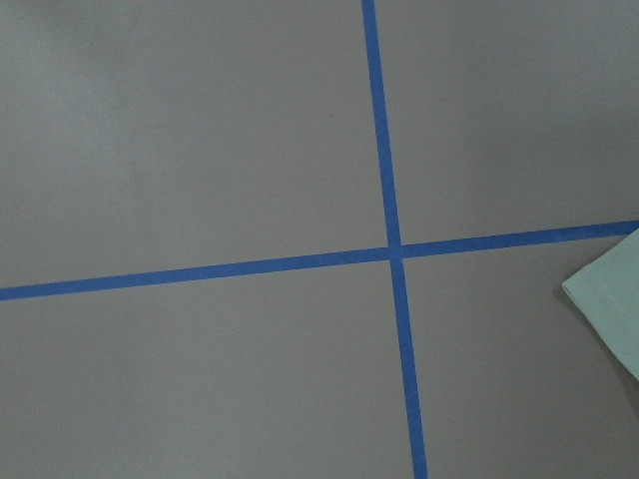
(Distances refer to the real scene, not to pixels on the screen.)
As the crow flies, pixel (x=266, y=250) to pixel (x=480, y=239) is 6.5 in.
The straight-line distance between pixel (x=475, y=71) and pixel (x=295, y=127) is 5.8 in.
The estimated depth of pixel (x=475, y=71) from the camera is 14.2 in.
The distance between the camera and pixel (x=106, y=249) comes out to 14.8 in.
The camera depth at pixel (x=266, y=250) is 14.3 in.
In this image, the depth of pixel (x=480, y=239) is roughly 13.7 in.
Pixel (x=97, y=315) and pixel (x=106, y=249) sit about 2.1 in from each other.
